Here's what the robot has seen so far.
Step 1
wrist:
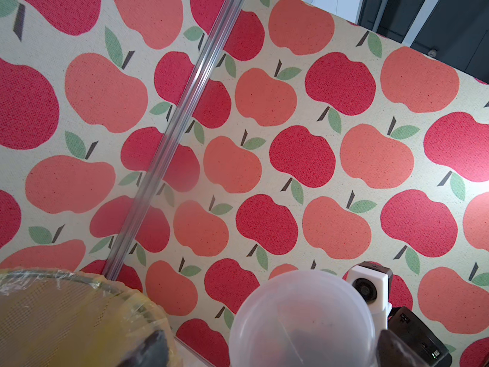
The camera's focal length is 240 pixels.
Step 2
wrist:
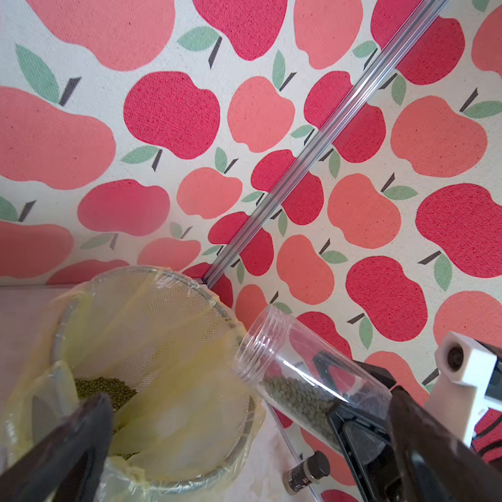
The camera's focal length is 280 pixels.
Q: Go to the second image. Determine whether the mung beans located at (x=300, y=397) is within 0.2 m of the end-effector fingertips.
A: Yes.
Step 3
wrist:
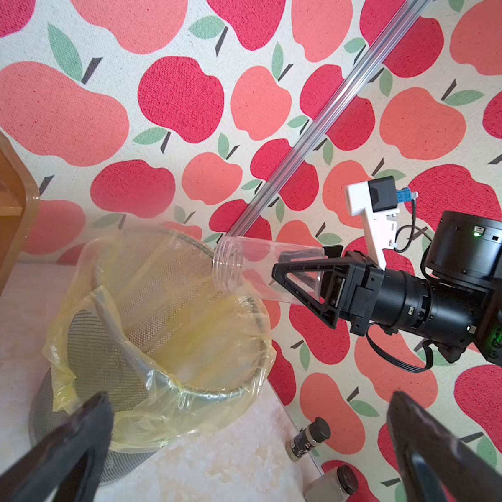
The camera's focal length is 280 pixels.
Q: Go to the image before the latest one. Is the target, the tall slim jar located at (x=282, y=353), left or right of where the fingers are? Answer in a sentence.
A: The side of the gripper that the tall slim jar located at (x=282, y=353) is on is the right.
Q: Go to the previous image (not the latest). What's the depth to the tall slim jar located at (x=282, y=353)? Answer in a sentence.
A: Seen from the camera, the tall slim jar located at (x=282, y=353) lies at a depth of 0.209 m.
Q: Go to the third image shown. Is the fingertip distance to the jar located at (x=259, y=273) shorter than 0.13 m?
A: No.
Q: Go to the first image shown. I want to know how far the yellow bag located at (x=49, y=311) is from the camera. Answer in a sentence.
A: Measured from the camera, the yellow bag located at (x=49, y=311) is 0.292 m away.
